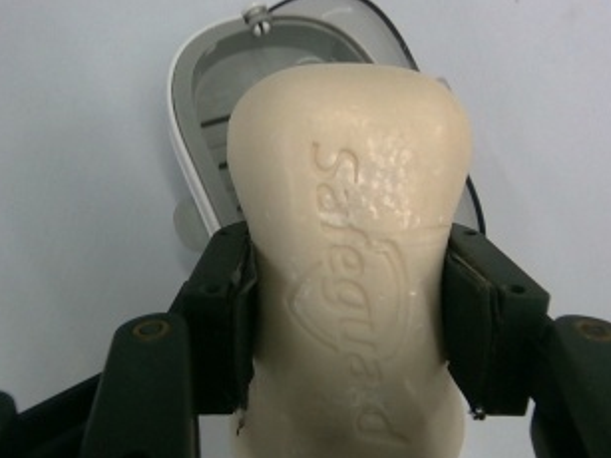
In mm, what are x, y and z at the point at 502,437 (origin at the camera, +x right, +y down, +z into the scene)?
(88, 93, 191)

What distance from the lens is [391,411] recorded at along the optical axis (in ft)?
0.27

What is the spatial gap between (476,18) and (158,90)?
0.525ft

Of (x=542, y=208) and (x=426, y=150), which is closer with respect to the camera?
(x=426, y=150)

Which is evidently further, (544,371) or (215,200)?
(215,200)

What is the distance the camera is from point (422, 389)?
3.26 inches

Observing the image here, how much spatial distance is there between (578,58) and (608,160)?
0.06 metres

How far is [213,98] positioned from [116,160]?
64 mm

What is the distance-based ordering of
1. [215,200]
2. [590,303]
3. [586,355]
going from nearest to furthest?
1. [586,355]
2. [215,200]
3. [590,303]

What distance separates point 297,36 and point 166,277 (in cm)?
10.8

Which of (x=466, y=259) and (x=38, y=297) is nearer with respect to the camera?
(x=466, y=259)

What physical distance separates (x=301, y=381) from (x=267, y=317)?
1.4 cm

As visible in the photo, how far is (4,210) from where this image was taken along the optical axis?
178 mm

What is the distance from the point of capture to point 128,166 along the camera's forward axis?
0.19m

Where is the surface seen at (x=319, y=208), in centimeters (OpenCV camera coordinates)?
(0.3, -0.4, 8.0)

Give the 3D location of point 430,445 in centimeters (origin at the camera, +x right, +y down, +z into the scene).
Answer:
(2.4, 4.2, 8.3)

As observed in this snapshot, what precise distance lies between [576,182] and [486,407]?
0.18 metres

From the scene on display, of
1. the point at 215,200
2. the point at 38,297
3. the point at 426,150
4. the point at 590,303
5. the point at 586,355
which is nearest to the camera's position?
the point at 586,355

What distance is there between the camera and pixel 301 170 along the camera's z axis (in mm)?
79

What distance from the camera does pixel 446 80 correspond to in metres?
0.21

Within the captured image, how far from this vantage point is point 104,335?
0.18 m

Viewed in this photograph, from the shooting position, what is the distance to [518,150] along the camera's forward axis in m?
0.21

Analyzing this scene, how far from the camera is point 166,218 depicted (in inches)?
7.28
